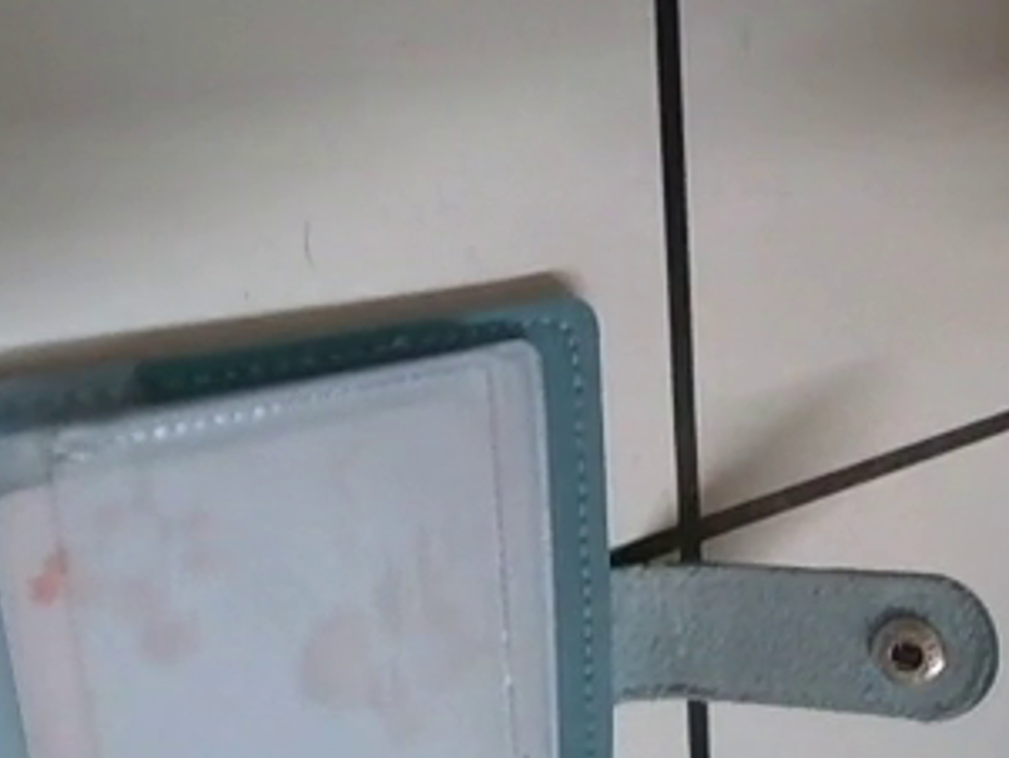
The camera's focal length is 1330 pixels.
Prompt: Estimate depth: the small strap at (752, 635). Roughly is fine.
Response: 19 cm.

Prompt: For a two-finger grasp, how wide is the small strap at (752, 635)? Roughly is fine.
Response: 2 cm.

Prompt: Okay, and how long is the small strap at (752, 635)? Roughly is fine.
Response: 5 cm.

